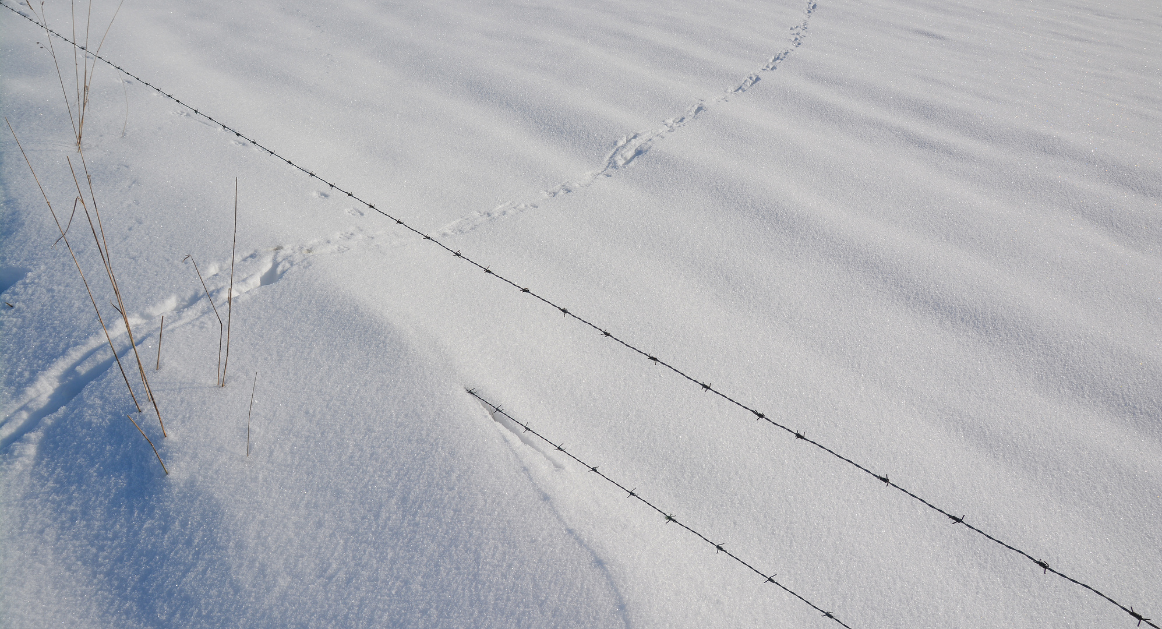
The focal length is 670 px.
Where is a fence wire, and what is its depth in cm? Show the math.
Location: (660, 511)
Endpoints: (468, 392), (845, 626)
Size in the image = √((845 − 468)² + (626 − 392)²) = 444 px
Real size ≈ 74.3 cm
Distance = focal length × real size ÷ size in the image = 670 × 74.3 ÷ 444 = 112.1 cm
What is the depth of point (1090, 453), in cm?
129.3
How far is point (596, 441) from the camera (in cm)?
122.6
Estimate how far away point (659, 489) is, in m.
1.167
